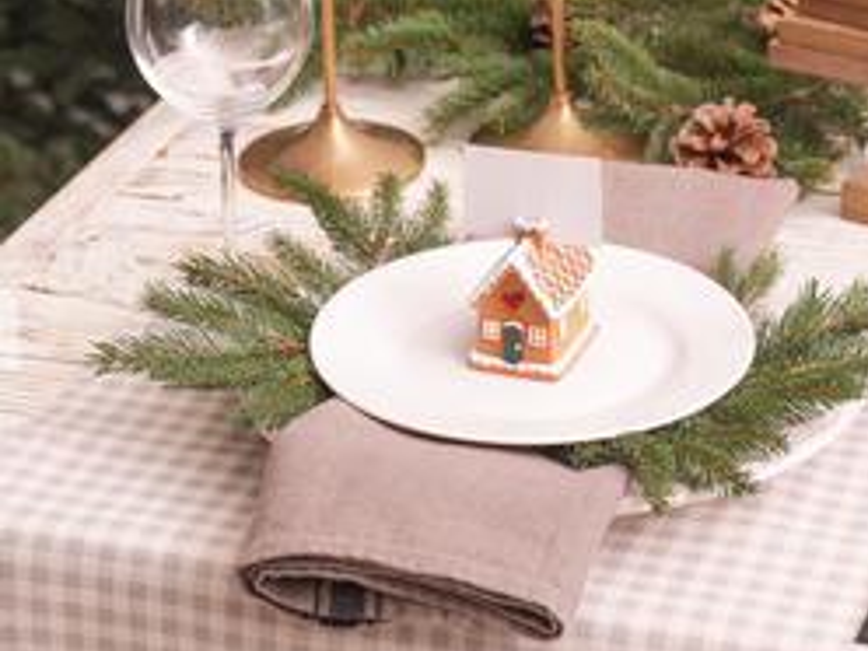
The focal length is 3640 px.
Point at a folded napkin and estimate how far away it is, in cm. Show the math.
Position in the image: (421, 526)
Endpoints: (257, 512), (600, 540)
Span in pixels = sqrt((600 - 257)**2 + (540 - 512)**2) = 344 px
Real span ~ 14.2 cm
Depth = focal length * real span / span in pixels = 3640 * 14.2 / 344 = 150.3 cm
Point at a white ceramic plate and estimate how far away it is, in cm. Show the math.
Position in the image: (484, 407)
Endpoints: (313, 351), (754, 351)
Span in pixels = 754 - 313 = 441 px
Real span ~ 19.8 cm
Depth = focal length * real span / span in pixels = 3640 * 19.8 / 441 = 163.4 cm
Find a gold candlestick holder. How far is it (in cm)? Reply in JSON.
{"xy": [327, 131], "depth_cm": 192.7}
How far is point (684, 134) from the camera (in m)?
1.881
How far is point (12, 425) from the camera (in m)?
1.646
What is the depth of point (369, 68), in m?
2.059
